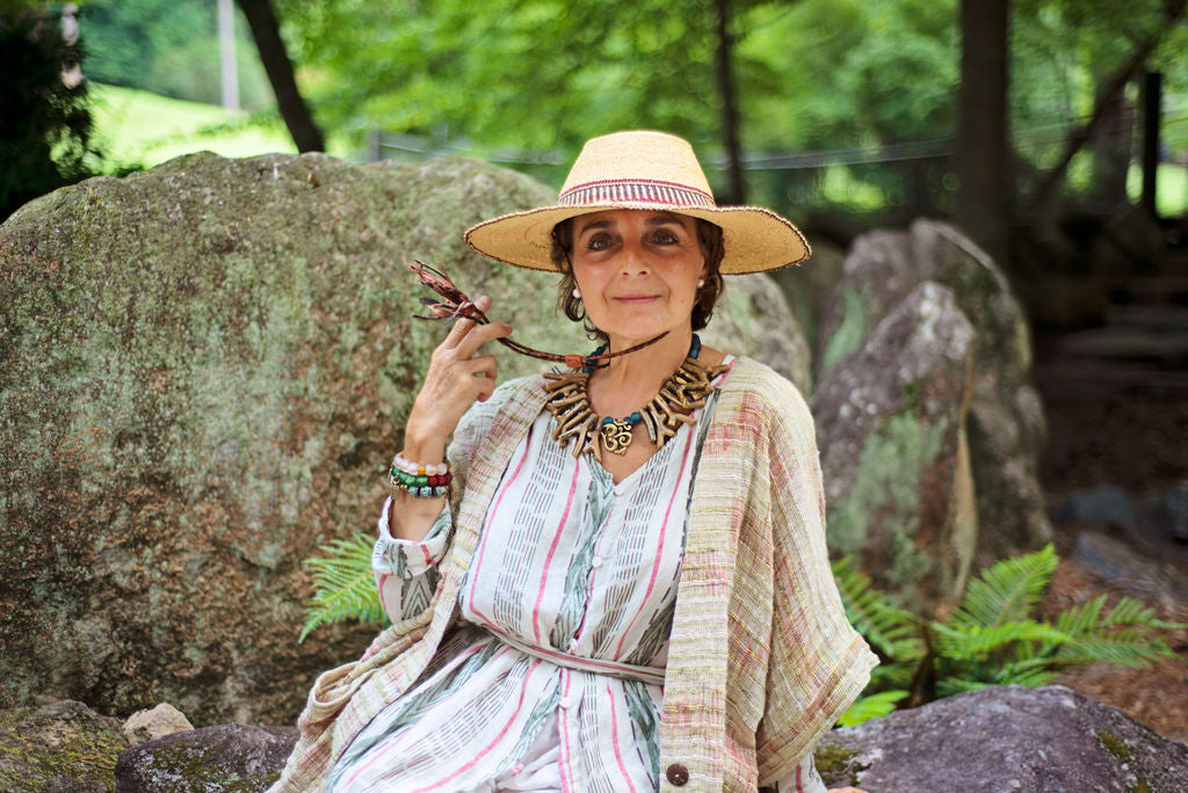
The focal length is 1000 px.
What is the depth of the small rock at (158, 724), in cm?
323.2
